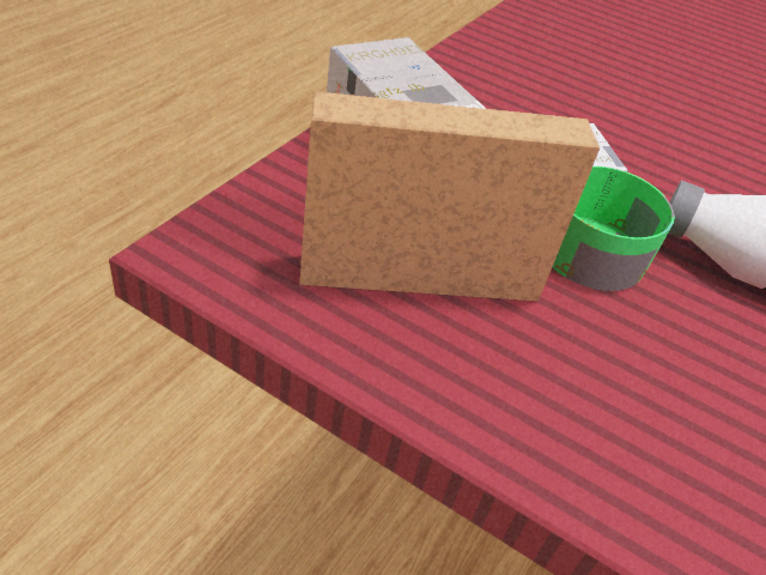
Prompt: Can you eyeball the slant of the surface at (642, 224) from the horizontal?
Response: roughly 88 deg

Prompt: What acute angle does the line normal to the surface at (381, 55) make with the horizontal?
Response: roughly 90 deg

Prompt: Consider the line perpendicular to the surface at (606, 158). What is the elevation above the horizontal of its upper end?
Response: roughly 90 deg

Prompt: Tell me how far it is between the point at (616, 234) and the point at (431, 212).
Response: roughly 147 mm

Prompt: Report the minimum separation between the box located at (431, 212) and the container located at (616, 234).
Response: roughly 14 mm

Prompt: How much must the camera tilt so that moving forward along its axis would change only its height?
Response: roughly 46 deg

